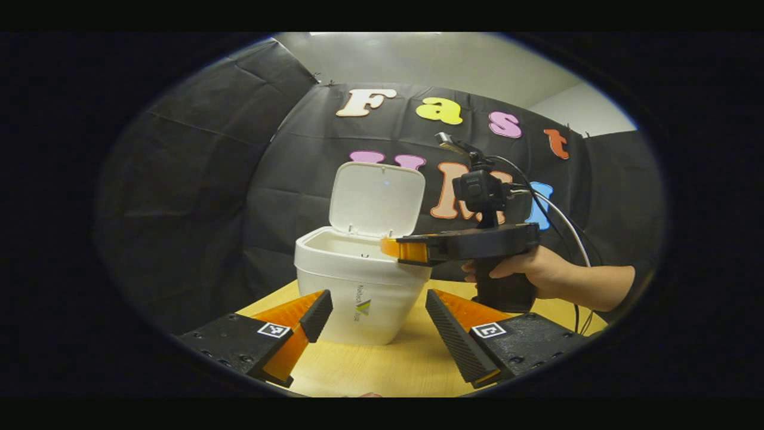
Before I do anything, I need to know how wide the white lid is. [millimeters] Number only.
201
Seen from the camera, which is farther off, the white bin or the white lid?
white lid
